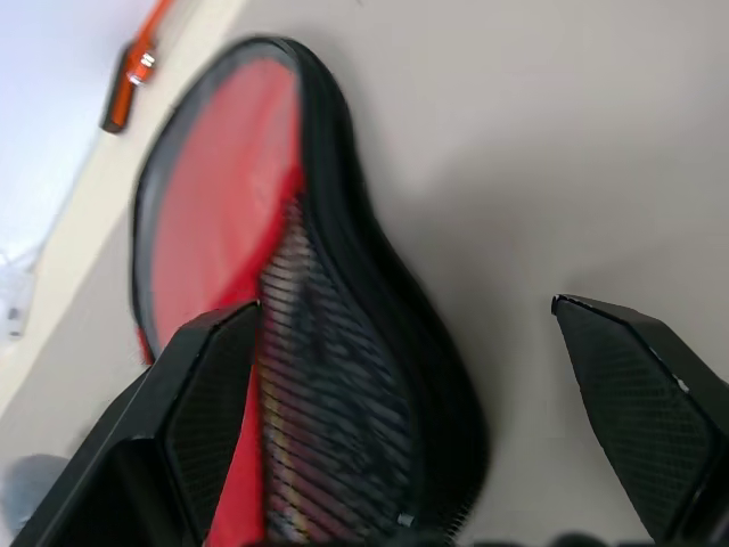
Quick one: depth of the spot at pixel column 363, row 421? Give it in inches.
4.1 inches

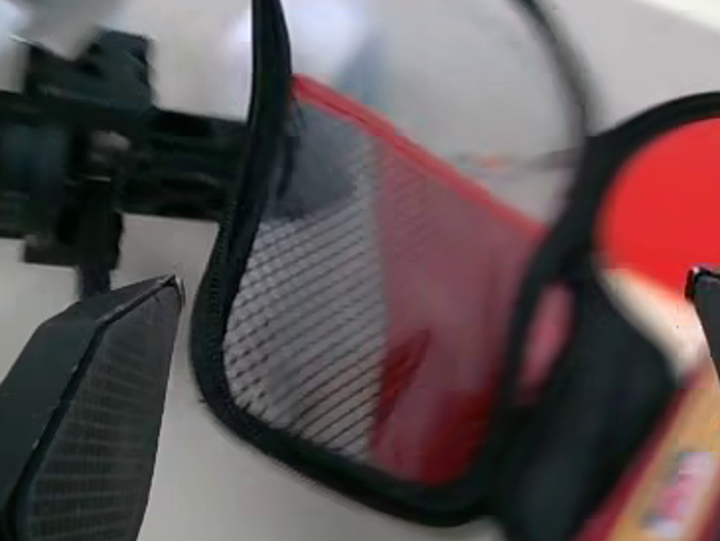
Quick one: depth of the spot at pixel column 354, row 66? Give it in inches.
12.1 inches

